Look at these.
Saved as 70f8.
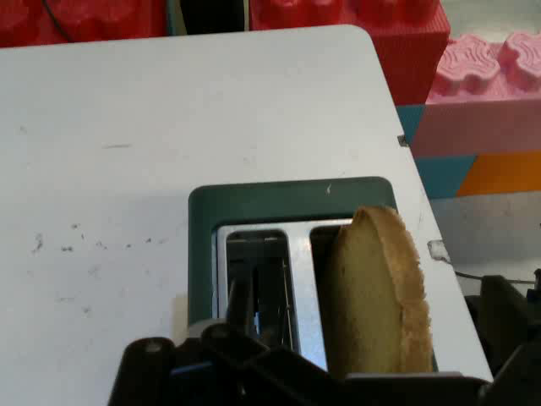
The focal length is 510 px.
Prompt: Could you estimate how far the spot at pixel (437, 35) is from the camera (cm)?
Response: The camera is 78.8 centimetres from the spot at pixel (437, 35).

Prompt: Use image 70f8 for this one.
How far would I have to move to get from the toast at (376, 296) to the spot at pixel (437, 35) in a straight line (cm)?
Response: They're about 65.5 centimetres apart.

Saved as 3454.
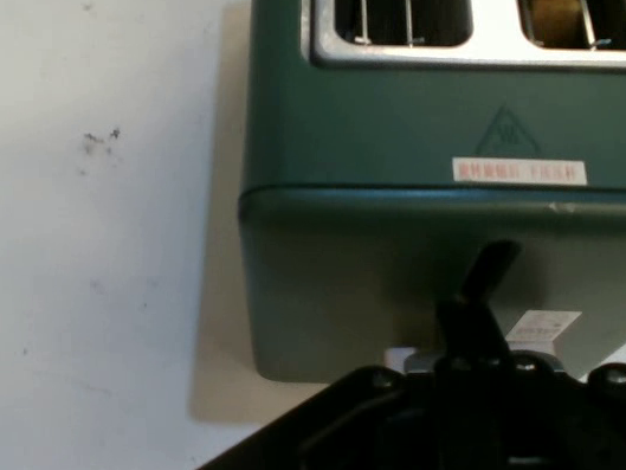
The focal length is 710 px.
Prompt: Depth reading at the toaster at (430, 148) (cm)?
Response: Somewhere near 16.4 centimetres.

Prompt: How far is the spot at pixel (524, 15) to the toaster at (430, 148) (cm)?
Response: approx 5.1 centimetres

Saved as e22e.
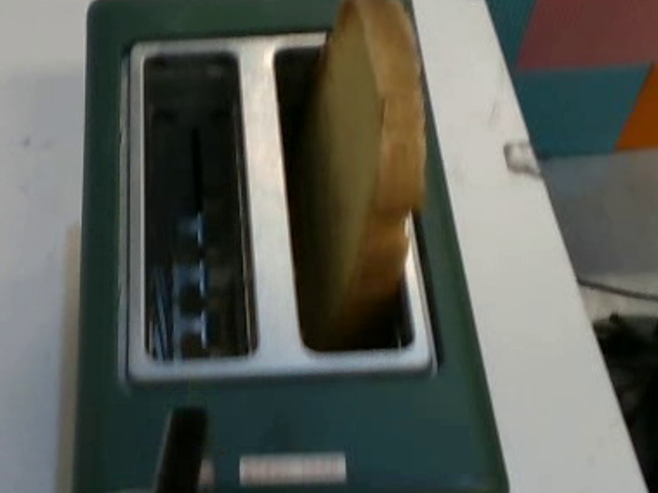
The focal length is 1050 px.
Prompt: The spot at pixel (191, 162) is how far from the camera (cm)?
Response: That's 44.0 centimetres.

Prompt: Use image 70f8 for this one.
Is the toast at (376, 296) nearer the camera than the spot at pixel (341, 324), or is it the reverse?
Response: Looks like the toast at (376, 296).

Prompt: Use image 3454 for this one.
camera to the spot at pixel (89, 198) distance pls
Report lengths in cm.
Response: Around 34.0 centimetres.

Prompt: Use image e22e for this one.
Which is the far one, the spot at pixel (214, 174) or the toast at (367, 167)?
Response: The farther one is the spot at pixel (214, 174).

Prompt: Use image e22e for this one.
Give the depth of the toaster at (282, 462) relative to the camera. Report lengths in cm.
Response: 30.0 centimetres.

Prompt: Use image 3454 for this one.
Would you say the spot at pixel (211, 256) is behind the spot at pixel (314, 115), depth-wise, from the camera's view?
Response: yes

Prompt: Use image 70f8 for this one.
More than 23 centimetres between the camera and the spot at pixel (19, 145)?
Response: yes

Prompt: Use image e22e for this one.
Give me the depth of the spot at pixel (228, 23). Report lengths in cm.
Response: Approximately 39.5 centimetres.

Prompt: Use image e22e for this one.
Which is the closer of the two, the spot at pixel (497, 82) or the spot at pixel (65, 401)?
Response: The spot at pixel (65, 401), I think.

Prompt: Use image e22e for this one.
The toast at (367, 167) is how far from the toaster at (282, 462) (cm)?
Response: That's roughly 9.4 centimetres.

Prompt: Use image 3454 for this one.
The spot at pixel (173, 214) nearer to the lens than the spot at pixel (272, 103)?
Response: no

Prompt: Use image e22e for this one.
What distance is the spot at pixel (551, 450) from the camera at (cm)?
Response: About 48.2 centimetres from the camera.

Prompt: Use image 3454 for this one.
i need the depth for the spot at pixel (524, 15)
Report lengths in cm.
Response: I'd estimate 18.5 centimetres.

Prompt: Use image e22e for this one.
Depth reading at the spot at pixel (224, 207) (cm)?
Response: Around 45.0 centimetres.

